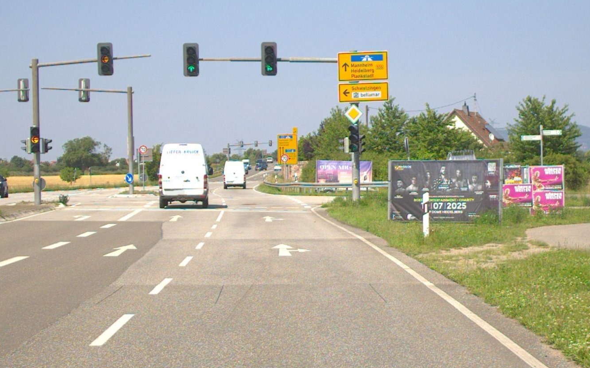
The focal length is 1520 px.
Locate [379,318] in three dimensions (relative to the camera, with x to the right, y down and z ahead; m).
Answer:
(0.89, 1.41, 15.98)

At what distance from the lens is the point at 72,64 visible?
66280mm

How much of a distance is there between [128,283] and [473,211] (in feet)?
74.7

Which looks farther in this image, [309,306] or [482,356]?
[309,306]

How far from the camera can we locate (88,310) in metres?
17.1

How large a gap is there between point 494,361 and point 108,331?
420cm

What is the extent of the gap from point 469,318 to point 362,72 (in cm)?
4754

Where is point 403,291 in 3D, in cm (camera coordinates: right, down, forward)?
(142, 140, 1981)

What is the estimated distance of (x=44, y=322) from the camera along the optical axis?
1569cm

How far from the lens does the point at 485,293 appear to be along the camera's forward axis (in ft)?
63.2

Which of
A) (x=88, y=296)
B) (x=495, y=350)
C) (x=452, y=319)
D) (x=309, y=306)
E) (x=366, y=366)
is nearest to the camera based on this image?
(x=366, y=366)

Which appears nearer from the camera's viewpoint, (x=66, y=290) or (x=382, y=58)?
(x=66, y=290)

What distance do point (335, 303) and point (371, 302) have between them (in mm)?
563

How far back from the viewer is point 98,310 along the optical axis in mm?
17135

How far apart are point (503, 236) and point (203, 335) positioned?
70.3 ft

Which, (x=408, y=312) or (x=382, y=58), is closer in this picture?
(x=408, y=312)

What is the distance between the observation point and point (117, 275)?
76.3 ft

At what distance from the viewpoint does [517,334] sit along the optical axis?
1436cm

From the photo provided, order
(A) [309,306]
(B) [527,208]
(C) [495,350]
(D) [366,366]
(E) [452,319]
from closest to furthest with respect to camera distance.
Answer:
(D) [366,366], (C) [495,350], (E) [452,319], (A) [309,306], (B) [527,208]

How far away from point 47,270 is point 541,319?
1123cm

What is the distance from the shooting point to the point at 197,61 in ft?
210

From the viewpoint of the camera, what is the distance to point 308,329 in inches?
586

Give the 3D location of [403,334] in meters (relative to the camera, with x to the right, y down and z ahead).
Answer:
(1.03, 1.42, 14.39)
